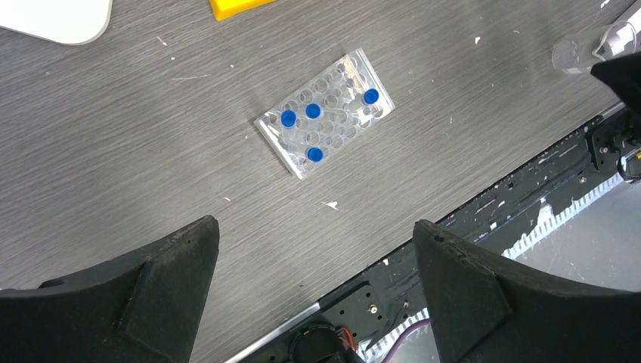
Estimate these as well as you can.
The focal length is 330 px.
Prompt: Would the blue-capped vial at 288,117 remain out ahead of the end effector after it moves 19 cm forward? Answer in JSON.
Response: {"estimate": false}

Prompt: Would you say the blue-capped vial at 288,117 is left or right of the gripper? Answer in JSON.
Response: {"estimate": "left"}

